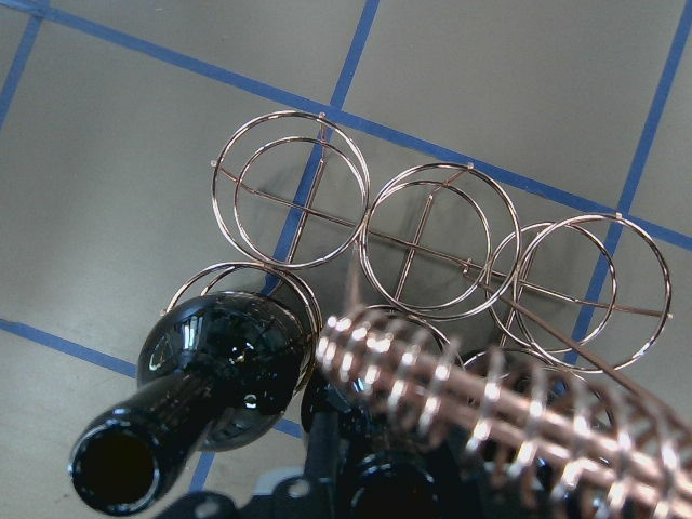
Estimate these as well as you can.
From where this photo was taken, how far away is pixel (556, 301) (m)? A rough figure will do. 0.39 m
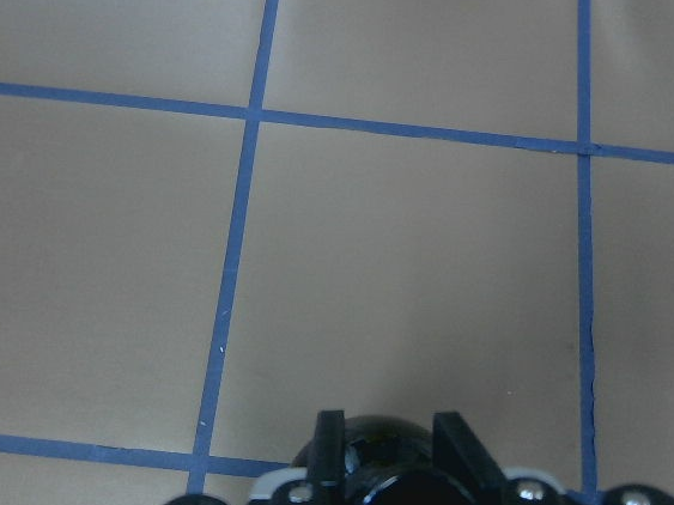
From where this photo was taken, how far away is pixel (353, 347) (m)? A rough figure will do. 0.36 m
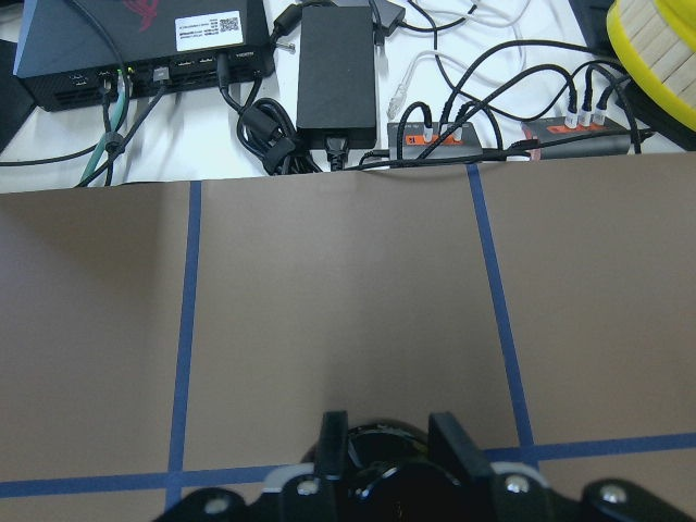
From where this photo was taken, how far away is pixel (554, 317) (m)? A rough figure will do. 0.39 m
